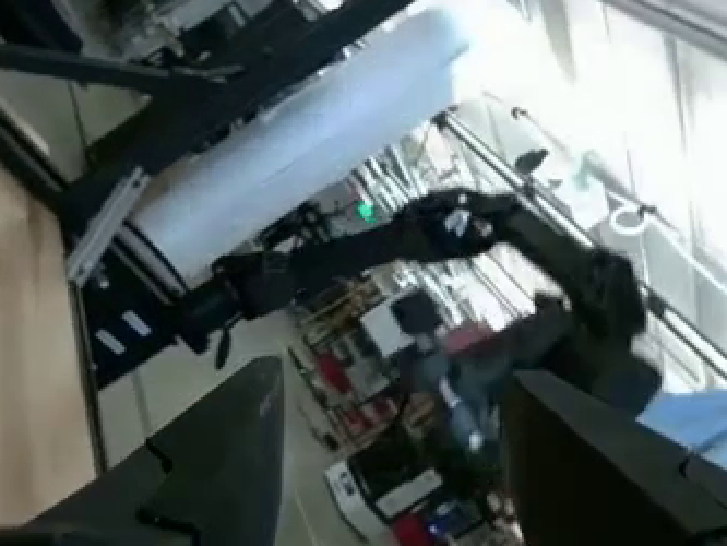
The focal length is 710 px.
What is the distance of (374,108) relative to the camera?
358.2 cm

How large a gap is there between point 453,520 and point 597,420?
13.295ft

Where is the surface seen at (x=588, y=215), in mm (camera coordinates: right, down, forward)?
(1285, -333, 4110)

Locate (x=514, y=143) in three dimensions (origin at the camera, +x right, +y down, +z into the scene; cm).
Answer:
(89.6, -78.0, 427.7)

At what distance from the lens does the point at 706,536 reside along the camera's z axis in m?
0.062

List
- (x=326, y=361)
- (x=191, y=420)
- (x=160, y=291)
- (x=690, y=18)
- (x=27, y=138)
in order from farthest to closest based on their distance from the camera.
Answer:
(x=326, y=361), (x=690, y=18), (x=160, y=291), (x=27, y=138), (x=191, y=420)

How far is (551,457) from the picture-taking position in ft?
0.293

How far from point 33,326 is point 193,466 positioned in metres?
0.574

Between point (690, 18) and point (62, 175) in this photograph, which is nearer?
point (62, 175)

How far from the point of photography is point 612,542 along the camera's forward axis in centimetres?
7.6

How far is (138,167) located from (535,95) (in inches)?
149.70

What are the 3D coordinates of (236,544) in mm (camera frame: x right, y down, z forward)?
(-13, 28, 71)

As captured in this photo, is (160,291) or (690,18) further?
(690,18)

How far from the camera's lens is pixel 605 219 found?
4.083 m

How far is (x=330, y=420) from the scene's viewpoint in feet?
13.706

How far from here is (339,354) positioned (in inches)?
165.83

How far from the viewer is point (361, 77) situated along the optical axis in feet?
11.679

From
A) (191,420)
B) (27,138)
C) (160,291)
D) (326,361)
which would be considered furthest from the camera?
(326,361)

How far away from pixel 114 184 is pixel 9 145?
116mm

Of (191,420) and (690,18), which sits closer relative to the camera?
(191,420)

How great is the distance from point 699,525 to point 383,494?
4006 mm

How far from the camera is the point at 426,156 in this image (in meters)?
4.432

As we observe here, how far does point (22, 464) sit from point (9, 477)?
0.064 ft
